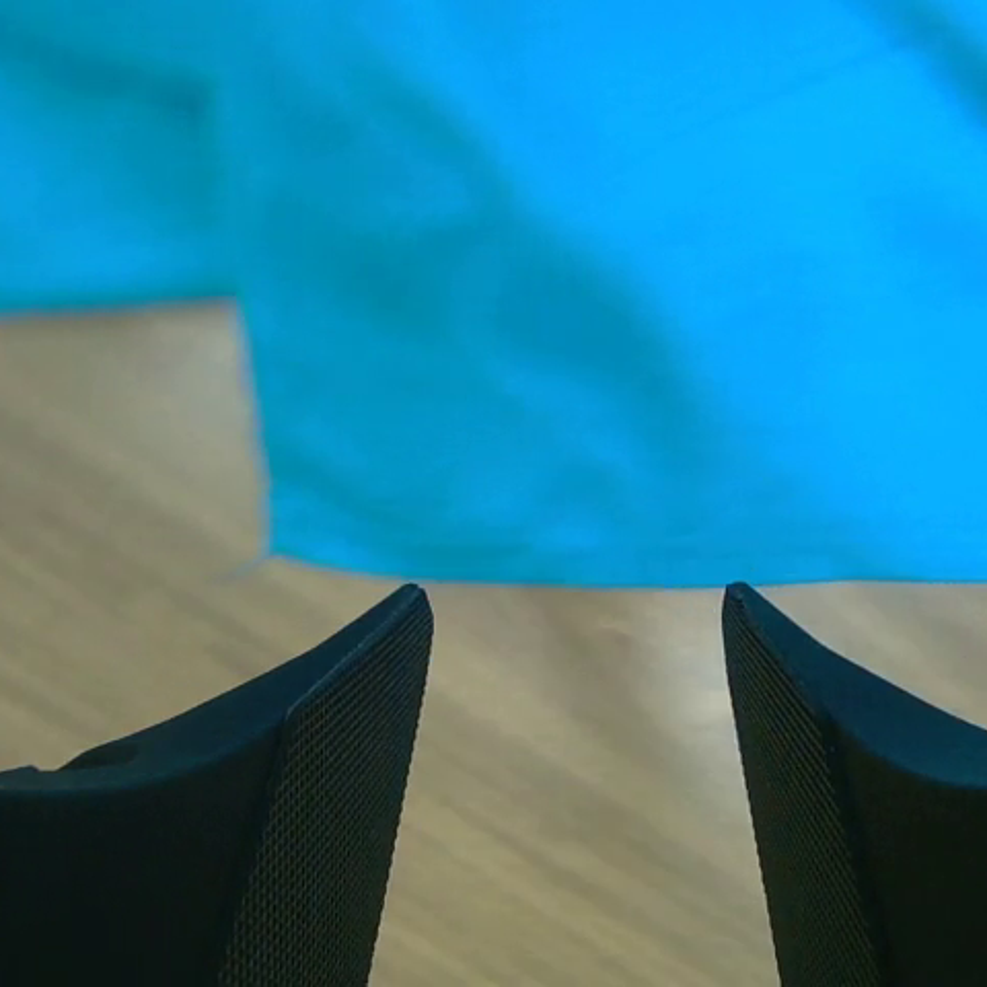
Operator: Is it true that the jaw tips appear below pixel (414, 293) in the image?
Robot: Yes.
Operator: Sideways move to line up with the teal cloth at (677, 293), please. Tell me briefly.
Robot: Best guess: 1 inch right.
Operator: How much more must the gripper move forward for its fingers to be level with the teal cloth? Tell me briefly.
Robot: Close to 4 inches.
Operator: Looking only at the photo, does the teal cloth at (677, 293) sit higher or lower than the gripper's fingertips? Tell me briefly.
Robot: The teal cloth at (677, 293) is higher in the photo.
